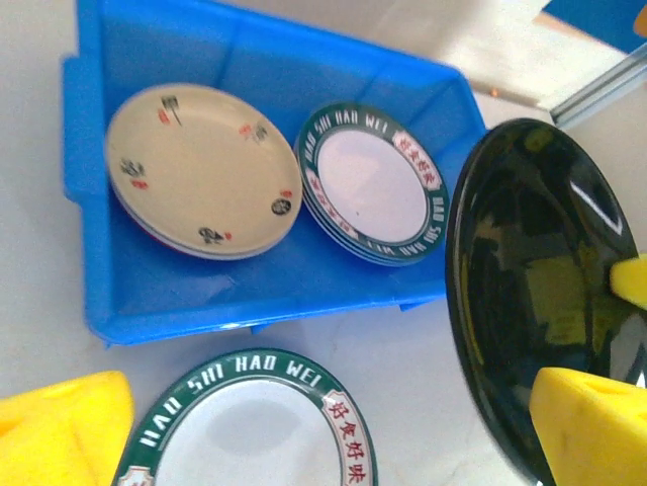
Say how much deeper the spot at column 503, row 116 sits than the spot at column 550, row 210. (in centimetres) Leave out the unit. 45.0
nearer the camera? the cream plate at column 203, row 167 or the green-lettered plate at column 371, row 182 cream plate
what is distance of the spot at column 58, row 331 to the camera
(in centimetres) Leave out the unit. 25.2
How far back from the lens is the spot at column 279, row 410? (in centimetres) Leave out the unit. 29.2
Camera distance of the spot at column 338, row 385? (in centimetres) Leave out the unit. 30.9
